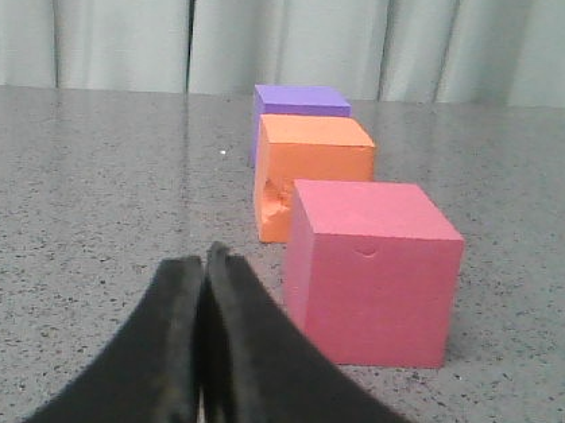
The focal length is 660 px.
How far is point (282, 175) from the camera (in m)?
0.368
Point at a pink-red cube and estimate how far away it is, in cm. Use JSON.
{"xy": [372, 255], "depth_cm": 26.0}
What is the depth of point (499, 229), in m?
0.413
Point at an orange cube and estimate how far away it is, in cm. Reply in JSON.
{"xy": [306, 147], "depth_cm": 36.2}
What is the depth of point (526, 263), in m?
0.372
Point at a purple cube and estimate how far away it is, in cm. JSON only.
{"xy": [279, 100], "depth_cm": 46.5}
